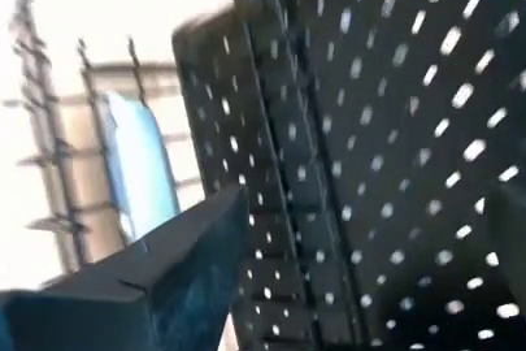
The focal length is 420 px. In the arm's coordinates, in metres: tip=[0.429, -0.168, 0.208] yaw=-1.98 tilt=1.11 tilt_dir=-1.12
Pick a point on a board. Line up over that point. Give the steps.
Board: at (427, 122)
Going straight down, the gripper lands at: (41, 247)
Offset right in the image ≈ 0.086 m
Offset up in the image ≈ 0.053 m
Image right, in the arm's axes = (cos(yaw), sin(yaw)) = (cos(-1.98), sin(-1.98)) = (-0.398, -0.917)
Image up, in the arm's axes = (-sin(yaw), cos(yaw)) = (0.917, -0.398)
Move = offset right · image right + offset up · image up = 0.086 · (-0.398, -0.917) + 0.053 · (0.917, -0.398) = (0.014, -0.100) m
Target = tip + move = (0.429, -0.168) + (0.014, -0.100) = (0.443, -0.268) m
Distance to move = √(0.014² + (-0.100)²) = 0.101 m
Lined up before the move (within 0.02 m)? 0.101 ≥ 0.02, so no
